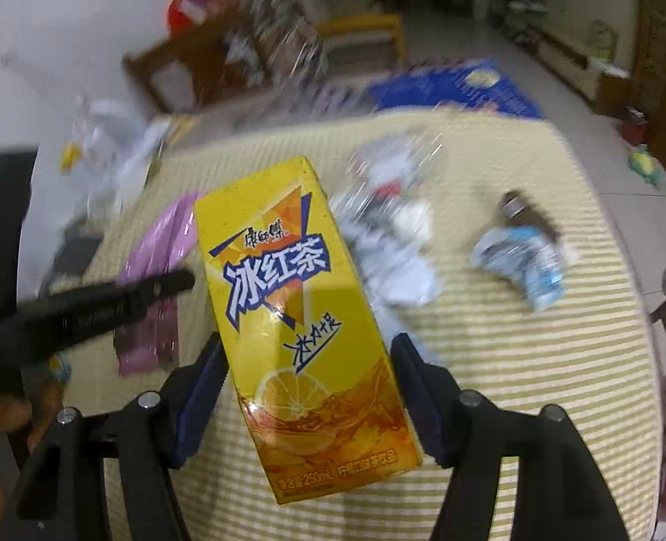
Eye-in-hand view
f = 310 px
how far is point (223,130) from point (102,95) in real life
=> It's about 401 mm.
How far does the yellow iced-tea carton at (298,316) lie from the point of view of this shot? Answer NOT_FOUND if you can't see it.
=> It's about 109 mm away.
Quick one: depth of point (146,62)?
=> I'd estimate 577 mm.
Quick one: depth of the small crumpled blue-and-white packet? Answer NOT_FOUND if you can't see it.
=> The small crumpled blue-and-white packet sits about 212 mm away.
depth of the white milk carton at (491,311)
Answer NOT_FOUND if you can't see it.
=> NOT_FOUND
